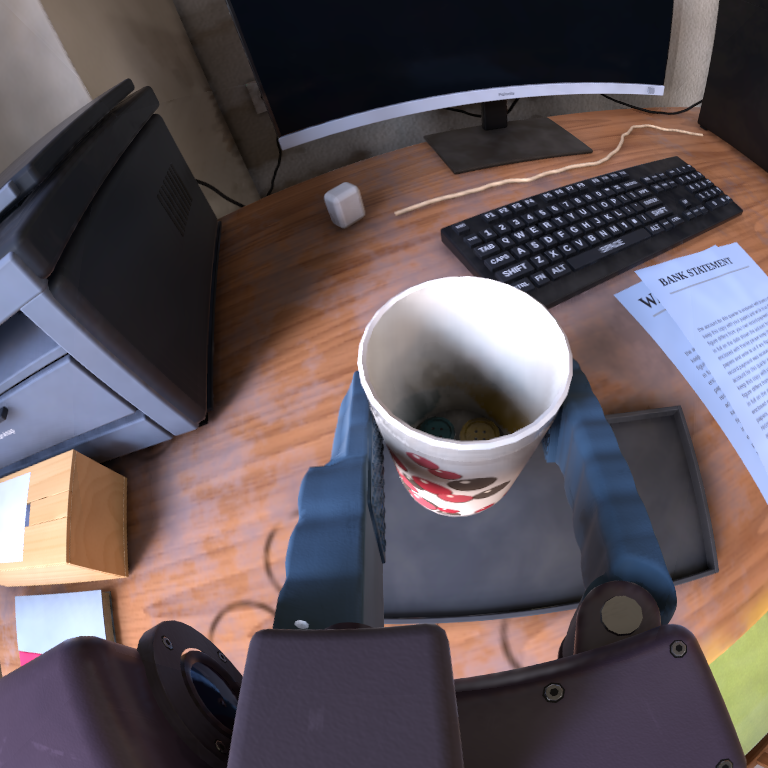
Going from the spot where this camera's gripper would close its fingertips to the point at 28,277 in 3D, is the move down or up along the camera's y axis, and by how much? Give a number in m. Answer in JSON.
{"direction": "up", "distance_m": 0.070}

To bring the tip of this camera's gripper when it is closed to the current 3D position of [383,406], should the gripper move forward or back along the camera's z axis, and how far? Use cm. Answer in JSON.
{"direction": "back", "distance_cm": 7.1}

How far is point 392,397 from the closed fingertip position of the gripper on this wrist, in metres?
0.01

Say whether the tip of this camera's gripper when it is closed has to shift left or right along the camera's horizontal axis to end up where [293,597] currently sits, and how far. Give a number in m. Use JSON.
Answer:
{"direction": "left", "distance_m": 0.020}

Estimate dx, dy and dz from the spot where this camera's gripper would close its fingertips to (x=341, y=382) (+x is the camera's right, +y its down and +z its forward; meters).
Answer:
(-0.036, -0.009, 0.149)

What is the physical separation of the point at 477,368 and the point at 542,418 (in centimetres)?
8.7

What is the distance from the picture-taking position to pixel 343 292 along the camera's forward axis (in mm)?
409

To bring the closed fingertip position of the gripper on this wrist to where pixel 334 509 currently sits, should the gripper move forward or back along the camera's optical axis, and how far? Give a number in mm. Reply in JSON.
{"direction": "back", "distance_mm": 91}

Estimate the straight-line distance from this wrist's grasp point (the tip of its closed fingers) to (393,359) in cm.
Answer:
3.1

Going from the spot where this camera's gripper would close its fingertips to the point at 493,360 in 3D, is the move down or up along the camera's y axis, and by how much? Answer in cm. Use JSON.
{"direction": "up", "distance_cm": 1.9}

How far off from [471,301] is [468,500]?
0.09m

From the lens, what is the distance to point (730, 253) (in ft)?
1.14

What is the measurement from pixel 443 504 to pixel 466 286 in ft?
0.34

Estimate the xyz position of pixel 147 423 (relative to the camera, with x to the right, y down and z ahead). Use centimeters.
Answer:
(-21.1, 3.5, 30.9)

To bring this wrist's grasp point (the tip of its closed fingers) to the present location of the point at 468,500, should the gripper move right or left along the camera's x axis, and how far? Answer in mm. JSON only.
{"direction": "right", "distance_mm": 42}

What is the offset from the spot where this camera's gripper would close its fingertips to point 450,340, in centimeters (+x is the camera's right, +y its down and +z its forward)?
(3.5, -2.9, -1.1)

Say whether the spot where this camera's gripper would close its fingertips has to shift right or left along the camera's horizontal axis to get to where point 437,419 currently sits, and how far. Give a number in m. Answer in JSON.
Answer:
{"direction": "right", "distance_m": 0.035}

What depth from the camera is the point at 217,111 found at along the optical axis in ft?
2.23

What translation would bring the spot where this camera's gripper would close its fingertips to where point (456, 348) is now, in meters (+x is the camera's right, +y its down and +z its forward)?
(0.039, -0.025, -0.006)

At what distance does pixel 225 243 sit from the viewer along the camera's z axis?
20.05 inches
